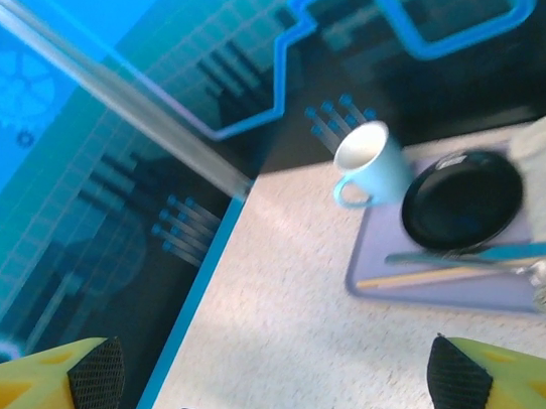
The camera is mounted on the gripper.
Is the pale blue mug near x=373, y=163 wider than 0.04 meters across? (Y/N) Y
As seen in the frame, should the black dish near x=463, y=198 be carried up or down to reach the wooden stick near x=428, y=277? down
To be centred horizontally in the shot, must the pale blue mug near x=373, y=163 move to the right or to the left? left
The black dish near x=463, y=198 stays put; if you carried the pale blue mug near x=373, y=163 there, would you move it right or left across the image? right
If someone slid the pale blue mug near x=373, y=163 over to the wooden stick near x=428, y=277, would it travel up or down in the frame? down
Which horizontal direction in the frame leads the pale blue mug near x=373, y=163 to the blue utensil near x=489, y=255? right
right or left: to end up in the horizontal centre of the frame, which way does the wooden stick near x=428, y=277 move? left
Vertically in the frame, which direction is the blue utensil near x=489, y=255 from the pale blue mug near x=373, y=163: down or up? down
